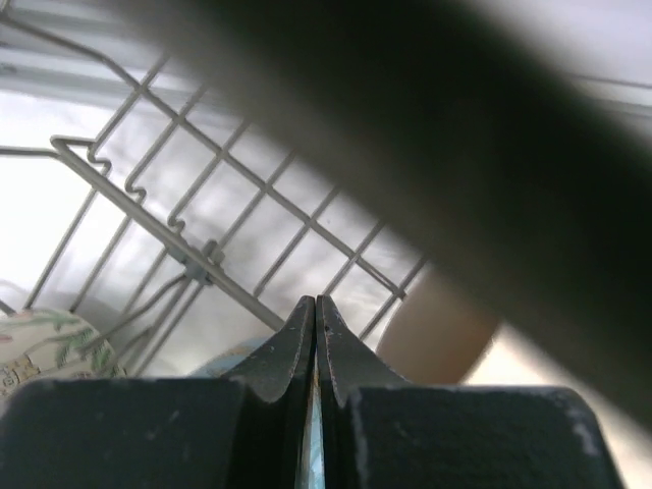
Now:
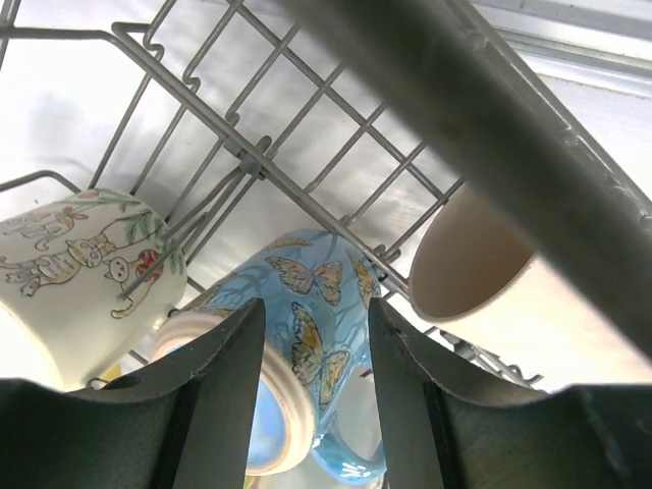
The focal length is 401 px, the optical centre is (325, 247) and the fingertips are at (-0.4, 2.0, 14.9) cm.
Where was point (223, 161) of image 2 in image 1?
[169, 270]
